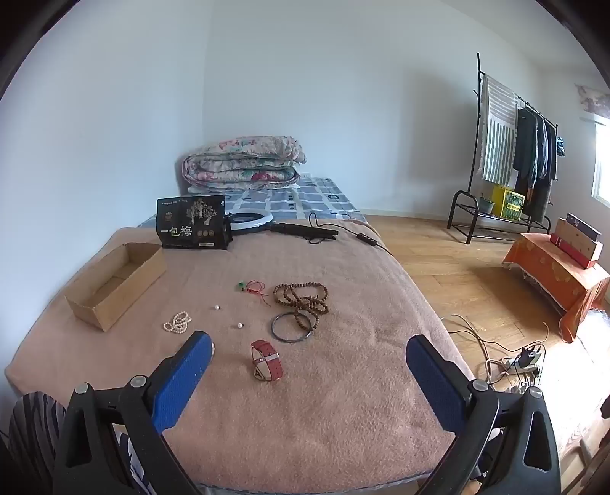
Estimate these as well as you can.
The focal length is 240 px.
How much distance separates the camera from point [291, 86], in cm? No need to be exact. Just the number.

141

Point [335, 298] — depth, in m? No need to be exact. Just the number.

0.47

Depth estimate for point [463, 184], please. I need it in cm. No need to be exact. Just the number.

185

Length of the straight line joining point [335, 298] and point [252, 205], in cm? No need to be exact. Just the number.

74

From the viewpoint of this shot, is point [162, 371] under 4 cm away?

No

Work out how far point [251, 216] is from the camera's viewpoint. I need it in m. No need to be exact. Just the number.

0.89

